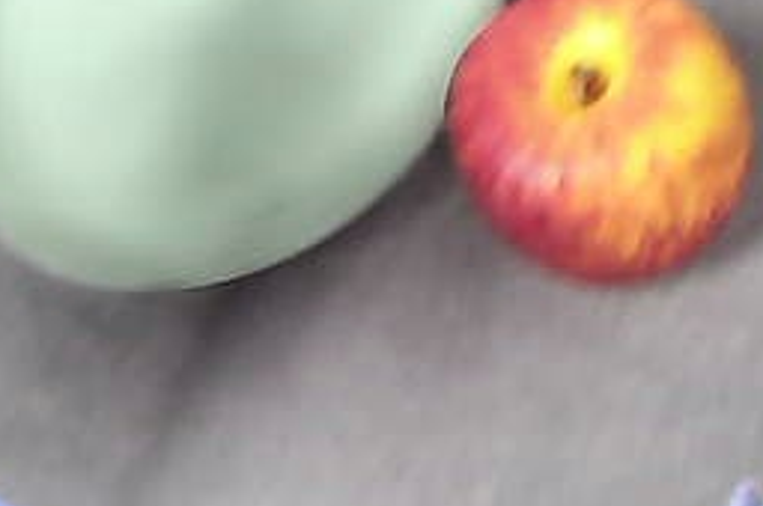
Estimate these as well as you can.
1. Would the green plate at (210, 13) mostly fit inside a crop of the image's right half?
No.
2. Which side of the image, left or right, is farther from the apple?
Left.
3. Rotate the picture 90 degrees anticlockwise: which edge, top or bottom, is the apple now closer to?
Top.
